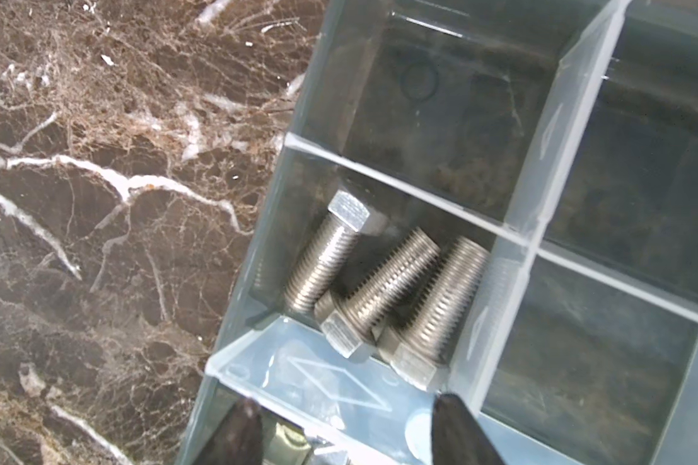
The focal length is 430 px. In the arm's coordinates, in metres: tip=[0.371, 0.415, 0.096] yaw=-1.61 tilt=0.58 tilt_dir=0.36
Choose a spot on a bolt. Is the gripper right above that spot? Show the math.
Bolt: at (354, 219)
Spot straight below the gripper: (383, 341)
Error right in the image ≈ -0.010 m
Error up in the image ≈ 0.041 m
Image right, in the arm's axes = (cos(yaw), sin(yaw)) = (cos(-1.61), sin(-1.61)) = (-0.039, -0.999)
Image up, in the arm's axes = (-sin(yaw), cos(yaw)) = (0.999, -0.039)
Move = error right × image right + error up × image up = -0.010 × (-0.039, -0.999) + 0.041 × (0.999, -0.039) = (0.041, 0.008) m
New position = tip + move = (0.371, 0.415) + (0.041, 0.008) = (0.412, 0.423) m
Distance to move = √(0.041² + 0.008²) = 0.042 m
Lined up (within 0.02 m)? 0.042 ≥ 0.02, so no
